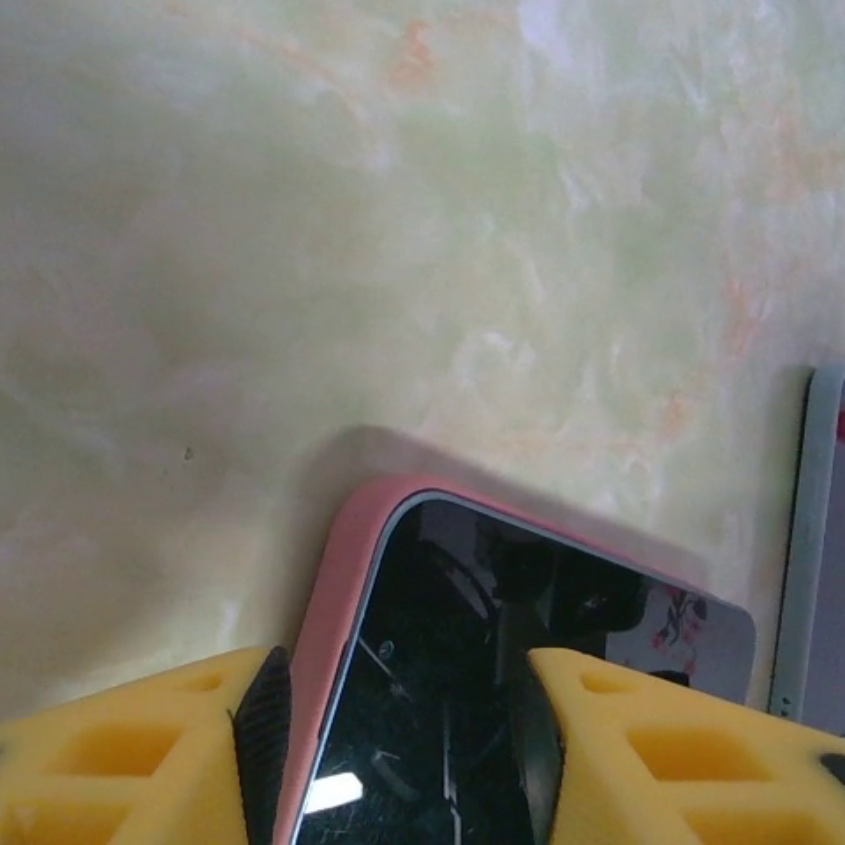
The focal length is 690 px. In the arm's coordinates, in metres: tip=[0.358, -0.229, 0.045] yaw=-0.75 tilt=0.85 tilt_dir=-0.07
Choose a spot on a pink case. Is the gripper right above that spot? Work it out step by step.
Pink case: pixel (330, 609)
Spot straight below the gripper: (313, 603)
Offset right in the picture ≈ 0.003 m
Offset up in the picture ≈ -0.002 m
Picture right, in the arm's axes = (cos(yaw), sin(yaw)) = (cos(-0.75), sin(-0.75)) = (0.732, -0.682)
Picture up, in the arm's axes = (-sin(yaw), cos(yaw)) = (0.682, 0.732)
Move = offset right * picture right + offset up * picture up = 0.003 * (0.732, -0.682) + (-0.002) * (0.682, 0.732) = (0.001, -0.004) m
New position = tip + move = (0.358, -0.229) + (0.001, -0.004) = (0.359, -0.233) m
Distance to move = sqrt(0.001^2 + (-0.004)^2) = 0.004 m
Lined up (within 0.02 m)? 0.004 < 0.02, so yes
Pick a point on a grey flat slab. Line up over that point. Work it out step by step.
Grey flat slab: pixel (831, 548)
Spot straight below the gripper: (313, 603)
Offset right in the picture ≈ 0.228 m
Offset up in the picture ≈ -0.019 m (measured in the arm's xy plane; from this camera angle, the point appears above the landing spot)
Picture right, in the arm's axes = (cos(yaw), sin(yaw)) = (cos(-0.75), sin(-0.75)) = (0.732, -0.682)
Picture up, in the arm's axes = (-sin(yaw), cos(yaw)) = (0.682, 0.732)
Move = offset right * picture right + offset up * picture up = 0.228 * (0.732, -0.682) + (-0.019) * (0.682, 0.732) = (0.154, -0.169) m
New position = tip + move = (0.358, -0.229) + (0.154, -0.169) = (0.512, -0.398) m
Distance to move = sqrt(0.154^2 + (-0.169)^2) = 0.229 m
Lined up to begin with (within 0.02 m)? 0.229 >= 0.02, so no
